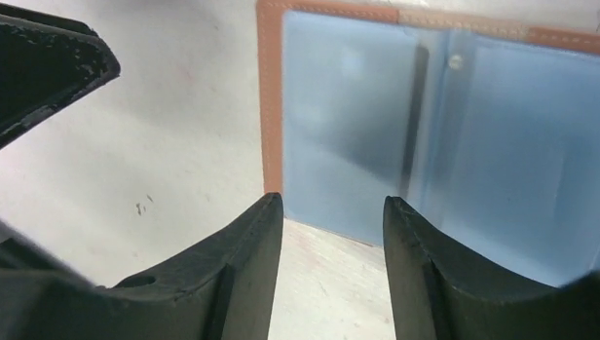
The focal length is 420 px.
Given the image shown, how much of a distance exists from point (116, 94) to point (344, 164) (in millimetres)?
137

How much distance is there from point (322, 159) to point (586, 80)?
107 mm

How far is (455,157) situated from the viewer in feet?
0.524

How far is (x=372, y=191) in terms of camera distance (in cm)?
18.6

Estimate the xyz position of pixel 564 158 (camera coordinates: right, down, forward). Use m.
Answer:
(0.093, -0.004, 0.140)

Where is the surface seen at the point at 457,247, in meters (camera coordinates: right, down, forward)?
(0.035, 0.017, 0.092)

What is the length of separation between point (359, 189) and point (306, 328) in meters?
0.108

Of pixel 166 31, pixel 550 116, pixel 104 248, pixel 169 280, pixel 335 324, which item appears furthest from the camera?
pixel 104 248

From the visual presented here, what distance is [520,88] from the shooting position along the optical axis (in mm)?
137

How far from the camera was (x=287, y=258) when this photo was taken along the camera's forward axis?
23.3cm

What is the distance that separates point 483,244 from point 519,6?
0.094 m

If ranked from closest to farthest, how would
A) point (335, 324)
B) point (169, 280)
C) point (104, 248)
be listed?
point (169, 280)
point (335, 324)
point (104, 248)

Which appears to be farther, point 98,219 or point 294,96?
point 98,219

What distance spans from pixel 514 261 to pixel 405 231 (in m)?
0.092

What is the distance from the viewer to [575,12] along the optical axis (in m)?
0.120

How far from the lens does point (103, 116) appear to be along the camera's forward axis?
25.4cm

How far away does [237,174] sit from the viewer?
22.3cm

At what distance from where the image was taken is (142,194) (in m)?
0.270

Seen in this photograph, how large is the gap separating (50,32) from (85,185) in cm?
19.1

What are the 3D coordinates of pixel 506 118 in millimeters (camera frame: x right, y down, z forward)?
(74, -18, 144)

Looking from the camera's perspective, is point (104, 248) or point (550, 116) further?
point (104, 248)

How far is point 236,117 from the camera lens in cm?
20.5

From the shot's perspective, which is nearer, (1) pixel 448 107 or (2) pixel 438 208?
(1) pixel 448 107
